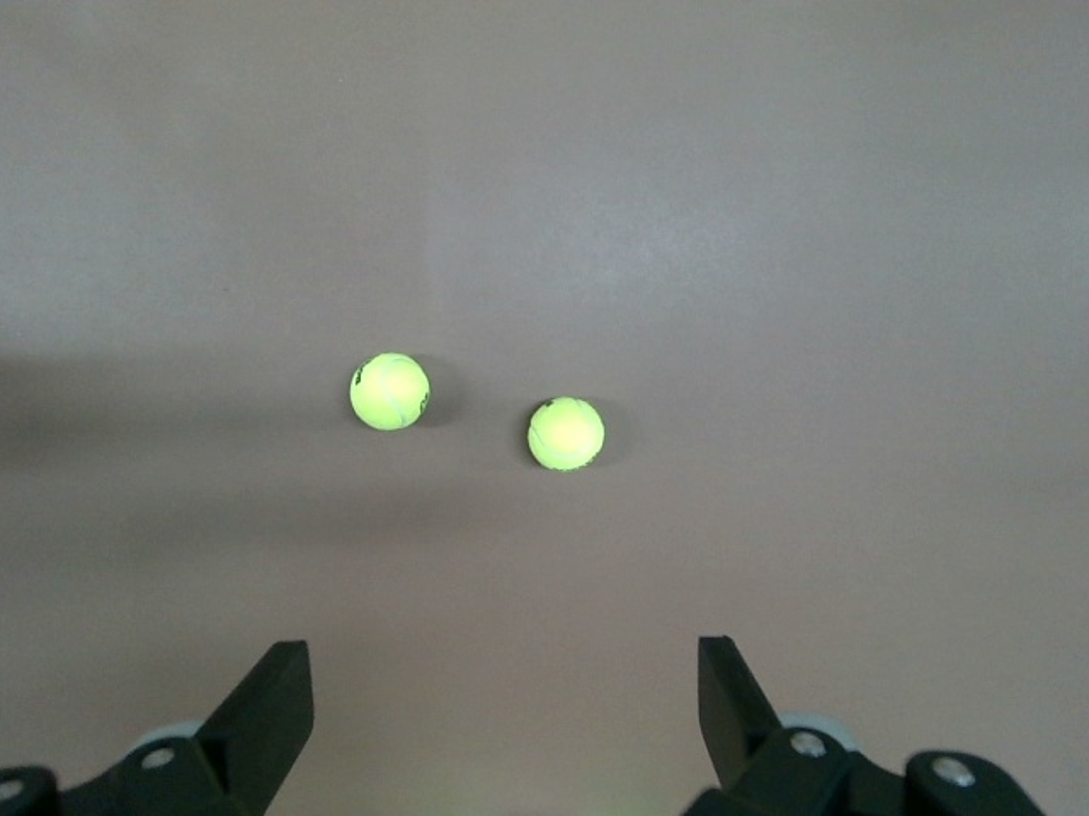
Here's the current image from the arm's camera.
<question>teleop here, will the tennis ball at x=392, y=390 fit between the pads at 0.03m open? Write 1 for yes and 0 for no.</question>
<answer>0</answer>
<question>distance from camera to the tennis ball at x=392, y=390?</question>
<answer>I'd estimate 0.548m.</answer>
